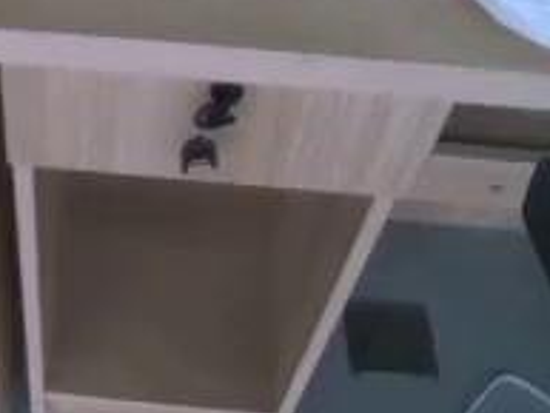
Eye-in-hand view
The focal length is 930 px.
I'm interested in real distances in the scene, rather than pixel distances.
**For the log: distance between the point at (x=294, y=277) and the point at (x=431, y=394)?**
13 in

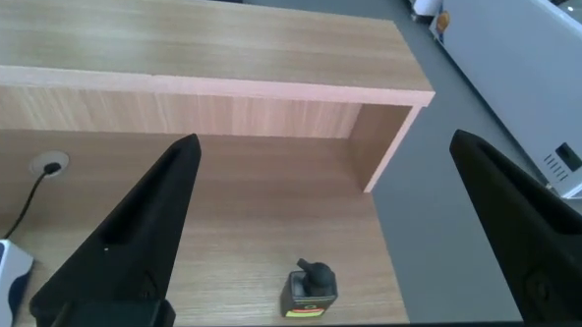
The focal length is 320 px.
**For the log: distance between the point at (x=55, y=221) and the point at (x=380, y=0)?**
110 in

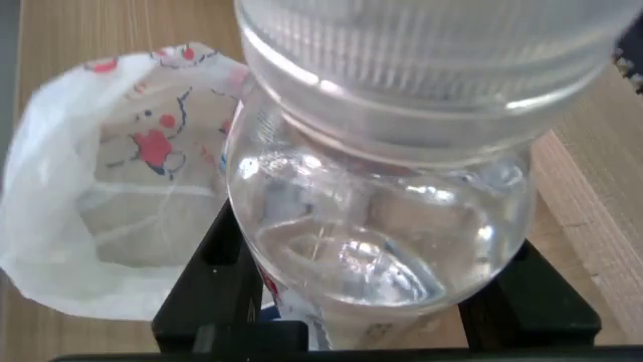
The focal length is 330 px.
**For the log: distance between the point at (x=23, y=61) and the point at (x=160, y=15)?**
6 in

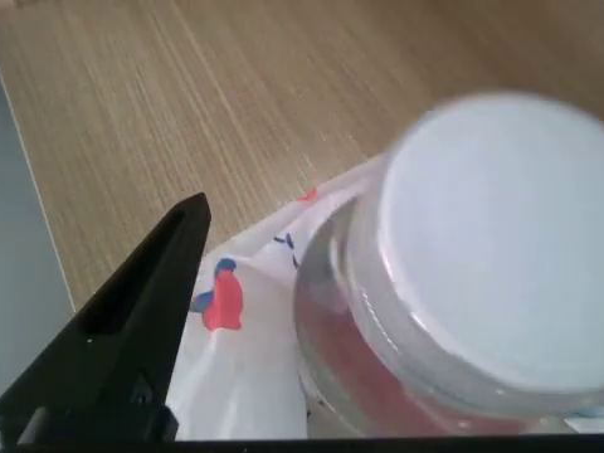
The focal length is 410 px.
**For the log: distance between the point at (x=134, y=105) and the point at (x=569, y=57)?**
10 in

